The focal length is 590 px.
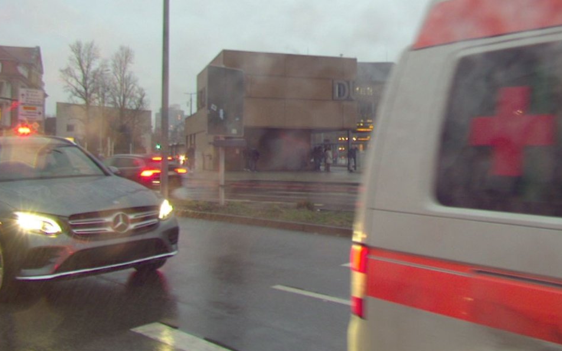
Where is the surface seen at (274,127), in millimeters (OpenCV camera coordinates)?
(-358, -2990, 37798)

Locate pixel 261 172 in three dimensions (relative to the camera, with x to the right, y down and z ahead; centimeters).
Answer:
(-131, -24, 4126)

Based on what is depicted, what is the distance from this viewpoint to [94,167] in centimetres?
773

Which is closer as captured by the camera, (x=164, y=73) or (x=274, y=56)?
(x=164, y=73)

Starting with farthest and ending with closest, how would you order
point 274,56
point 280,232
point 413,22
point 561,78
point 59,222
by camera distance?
point 274,56, point 280,232, point 59,222, point 413,22, point 561,78

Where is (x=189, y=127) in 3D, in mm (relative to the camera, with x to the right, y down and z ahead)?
(-8210, -4279, 54067)

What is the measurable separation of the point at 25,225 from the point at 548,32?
5.33 meters

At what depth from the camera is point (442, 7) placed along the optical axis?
7.10 feet

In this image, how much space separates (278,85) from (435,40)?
1415 inches

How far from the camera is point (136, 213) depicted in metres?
6.34

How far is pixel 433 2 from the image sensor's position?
220cm

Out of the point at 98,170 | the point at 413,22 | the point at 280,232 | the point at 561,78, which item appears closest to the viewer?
the point at 561,78

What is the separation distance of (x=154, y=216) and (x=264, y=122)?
103ft

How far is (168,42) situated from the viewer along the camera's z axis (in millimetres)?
15542

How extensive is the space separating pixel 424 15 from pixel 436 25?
0.08m

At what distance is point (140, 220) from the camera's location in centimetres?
642

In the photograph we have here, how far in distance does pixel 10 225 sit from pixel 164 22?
34.5 ft

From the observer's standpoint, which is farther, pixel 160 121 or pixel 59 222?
pixel 160 121

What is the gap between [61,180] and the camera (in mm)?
6764

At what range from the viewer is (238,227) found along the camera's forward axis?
11000mm

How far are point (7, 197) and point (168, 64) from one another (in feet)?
33.0

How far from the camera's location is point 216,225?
11.3 m

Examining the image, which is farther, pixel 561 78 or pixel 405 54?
pixel 405 54
